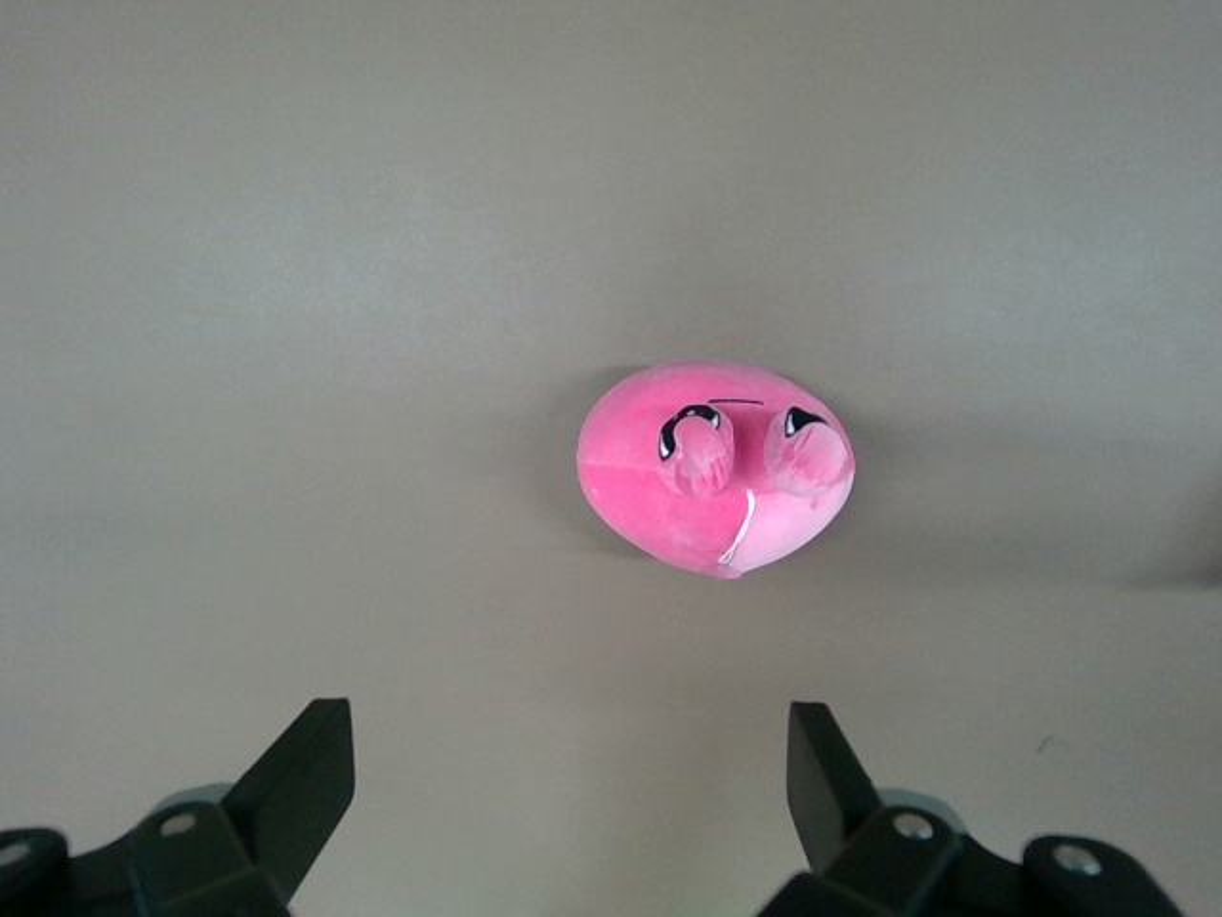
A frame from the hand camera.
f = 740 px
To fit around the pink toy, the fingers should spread 7.0 inches.
